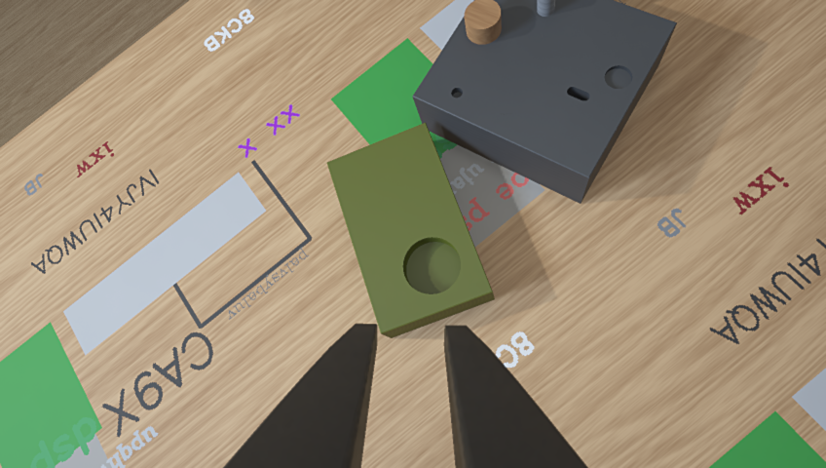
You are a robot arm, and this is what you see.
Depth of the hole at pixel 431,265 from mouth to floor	11mm
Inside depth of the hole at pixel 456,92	5mm
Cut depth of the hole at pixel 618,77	3mm
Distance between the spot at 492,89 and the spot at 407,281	124mm
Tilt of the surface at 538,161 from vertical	0 degrees
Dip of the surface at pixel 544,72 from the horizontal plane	0 degrees
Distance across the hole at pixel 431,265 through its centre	34mm
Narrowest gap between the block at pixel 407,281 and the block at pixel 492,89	5mm
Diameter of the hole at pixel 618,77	15mm
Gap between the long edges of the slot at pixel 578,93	6mm
